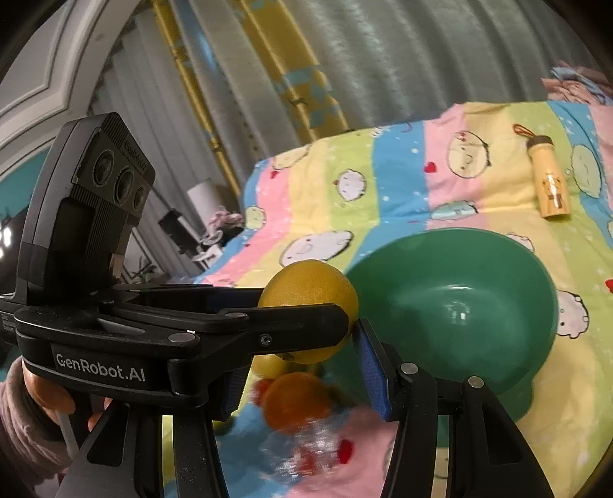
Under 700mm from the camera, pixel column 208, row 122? no
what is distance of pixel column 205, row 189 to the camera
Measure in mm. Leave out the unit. 1155
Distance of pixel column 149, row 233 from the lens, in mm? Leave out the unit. 1933
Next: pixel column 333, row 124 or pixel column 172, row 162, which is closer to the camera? pixel column 333, row 124
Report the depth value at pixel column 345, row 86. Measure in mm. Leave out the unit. 719
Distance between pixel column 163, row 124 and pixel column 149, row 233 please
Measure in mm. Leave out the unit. 1144
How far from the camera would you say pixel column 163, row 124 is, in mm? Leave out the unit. 1169
